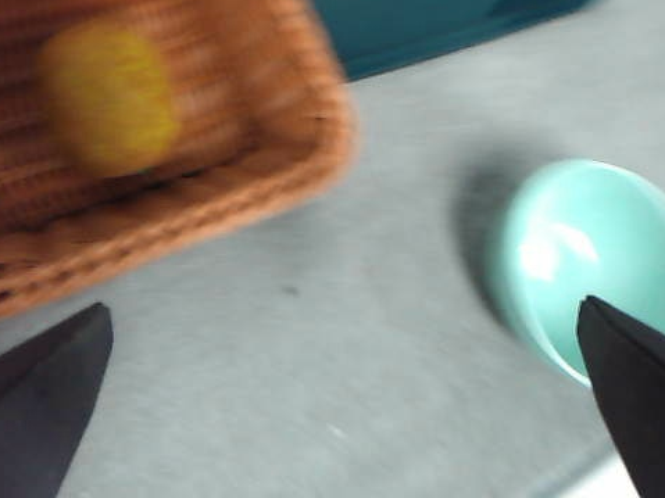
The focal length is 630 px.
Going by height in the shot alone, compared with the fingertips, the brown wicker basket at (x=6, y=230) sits higher.
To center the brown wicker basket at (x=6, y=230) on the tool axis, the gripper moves 15.3 centimeters left and 5.5 centimeters down.
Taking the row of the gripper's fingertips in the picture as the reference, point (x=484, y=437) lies below it.
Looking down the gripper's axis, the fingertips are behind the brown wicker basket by 15.0 centimeters.
